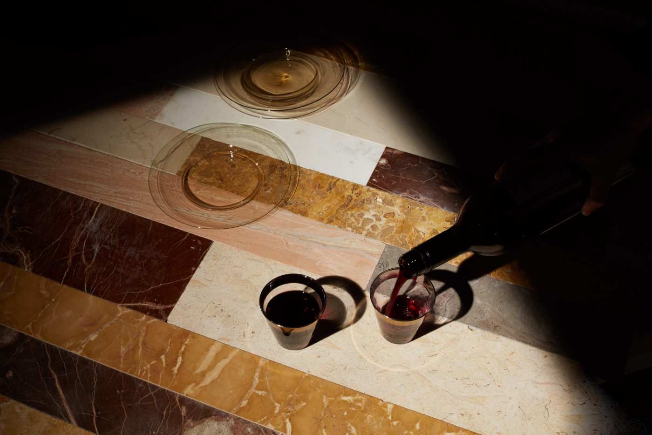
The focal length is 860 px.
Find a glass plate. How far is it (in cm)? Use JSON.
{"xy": [223, 175], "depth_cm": 113.6}
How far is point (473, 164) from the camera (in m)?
1.148
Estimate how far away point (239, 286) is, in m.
1.055
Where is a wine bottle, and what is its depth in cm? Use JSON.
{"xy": [506, 216], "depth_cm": 95.5}
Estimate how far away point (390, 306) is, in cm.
97.4
